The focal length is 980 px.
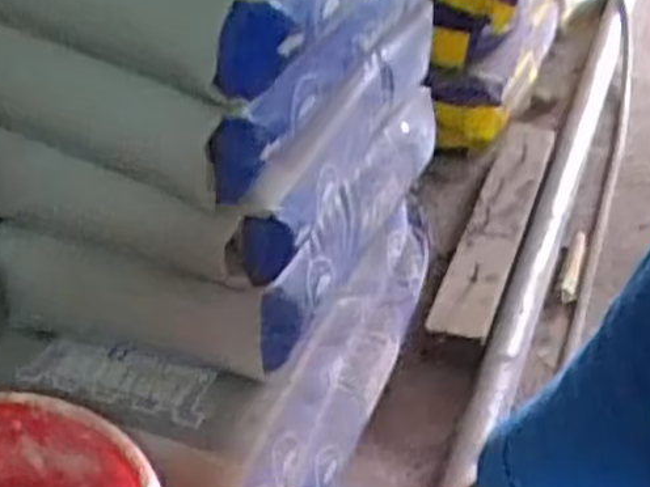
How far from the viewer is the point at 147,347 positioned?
0.857 meters

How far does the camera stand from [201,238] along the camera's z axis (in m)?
0.762

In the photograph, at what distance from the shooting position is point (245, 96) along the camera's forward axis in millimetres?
686

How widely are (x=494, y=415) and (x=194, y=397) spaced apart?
1.134ft

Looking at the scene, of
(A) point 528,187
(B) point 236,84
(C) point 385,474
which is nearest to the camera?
(B) point 236,84

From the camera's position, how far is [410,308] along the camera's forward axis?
45.48 inches

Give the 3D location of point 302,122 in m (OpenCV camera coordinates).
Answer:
(-0.018, -0.098, 0.802)

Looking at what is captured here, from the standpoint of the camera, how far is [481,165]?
1.495 metres

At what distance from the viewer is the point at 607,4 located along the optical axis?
197.1 cm

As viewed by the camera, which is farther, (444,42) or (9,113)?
(444,42)

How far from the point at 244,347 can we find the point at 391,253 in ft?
0.958

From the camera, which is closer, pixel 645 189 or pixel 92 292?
pixel 92 292

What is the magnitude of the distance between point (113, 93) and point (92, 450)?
26.6 cm

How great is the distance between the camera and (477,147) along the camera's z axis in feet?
4.835

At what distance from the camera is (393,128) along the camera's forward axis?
103.3cm

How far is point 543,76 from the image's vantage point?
1645 millimetres

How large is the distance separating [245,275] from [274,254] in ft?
0.093

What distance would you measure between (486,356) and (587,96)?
0.664 meters

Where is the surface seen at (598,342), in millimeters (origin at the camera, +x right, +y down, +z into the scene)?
(98, 35, 344)

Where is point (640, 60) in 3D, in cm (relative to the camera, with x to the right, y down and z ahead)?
(55.0, -31.8, 169.5)

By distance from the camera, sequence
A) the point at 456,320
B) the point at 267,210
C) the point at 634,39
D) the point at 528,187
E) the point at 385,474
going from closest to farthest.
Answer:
the point at 267,210 → the point at 385,474 → the point at 456,320 → the point at 528,187 → the point at 634,39

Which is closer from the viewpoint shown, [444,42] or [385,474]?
[385,474]

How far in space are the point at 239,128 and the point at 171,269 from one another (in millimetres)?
147
